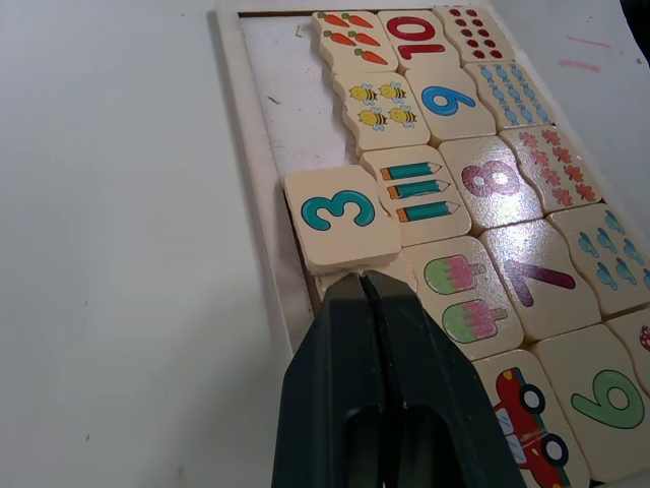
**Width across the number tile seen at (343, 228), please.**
2.8 centimeters

